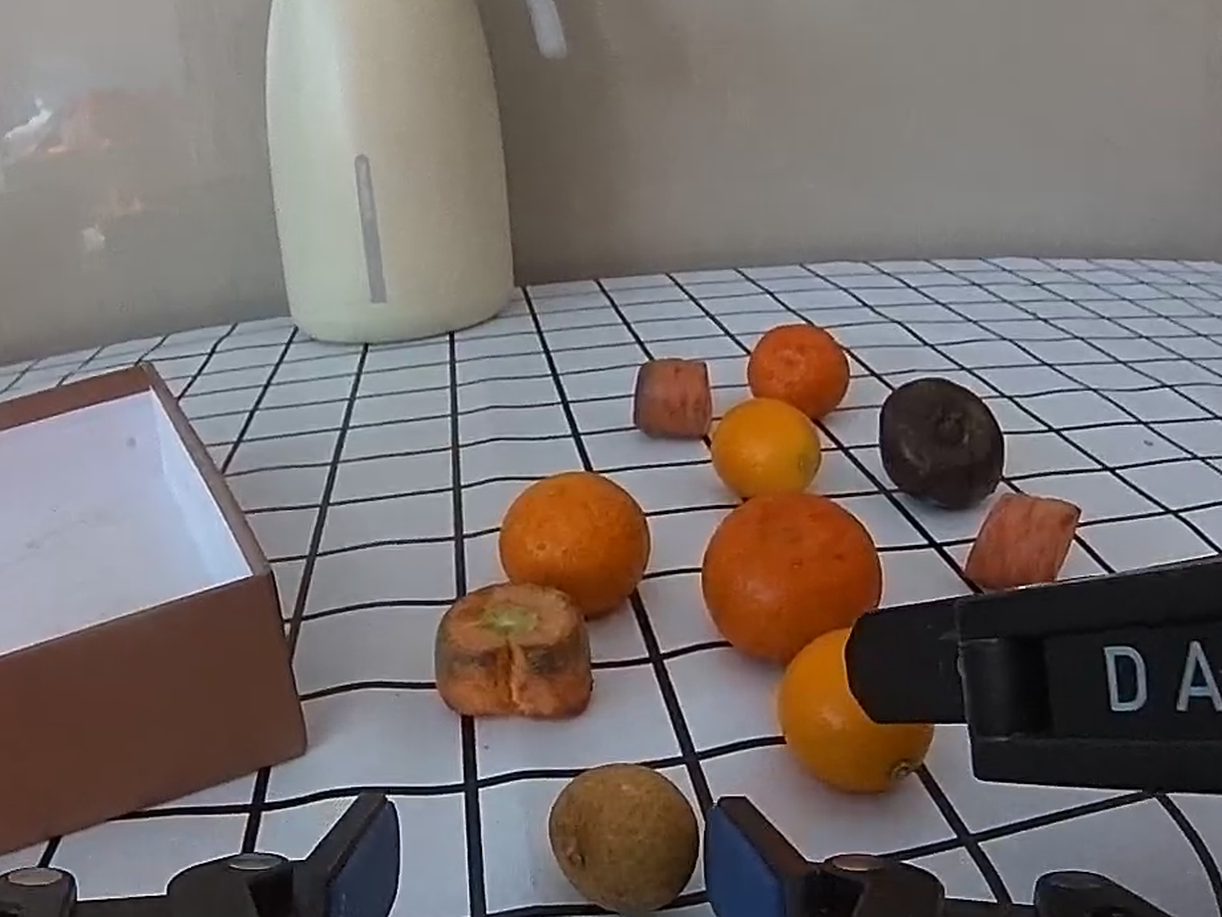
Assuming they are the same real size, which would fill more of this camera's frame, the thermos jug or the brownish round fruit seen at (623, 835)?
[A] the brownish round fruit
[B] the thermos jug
A
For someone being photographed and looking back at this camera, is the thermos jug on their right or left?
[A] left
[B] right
B
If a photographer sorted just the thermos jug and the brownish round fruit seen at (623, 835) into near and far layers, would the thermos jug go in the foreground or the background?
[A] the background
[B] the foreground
A
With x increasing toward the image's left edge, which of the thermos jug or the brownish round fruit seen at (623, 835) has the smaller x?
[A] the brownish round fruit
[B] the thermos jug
A
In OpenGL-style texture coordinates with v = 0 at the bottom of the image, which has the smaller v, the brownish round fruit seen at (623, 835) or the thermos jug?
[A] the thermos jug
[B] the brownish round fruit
B
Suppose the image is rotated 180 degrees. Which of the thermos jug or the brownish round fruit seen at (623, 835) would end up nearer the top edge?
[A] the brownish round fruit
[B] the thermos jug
A
